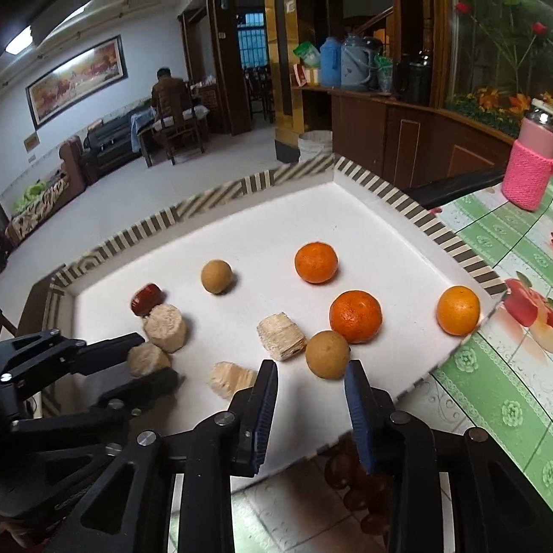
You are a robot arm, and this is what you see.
- Which object has less sideways clearance from the picture's left border, the dark red fruit at 149,296 or the brown round fruit at 326,354?
- the dark red fruit
- If the camera were pointing due south, would the tangerine at 355,315 be west or east of the dark red fruit at 149,296?
- west
- After turning this image 90 degrees to the right, is the tray at 397,254 in the top or bottom half?
- bottom
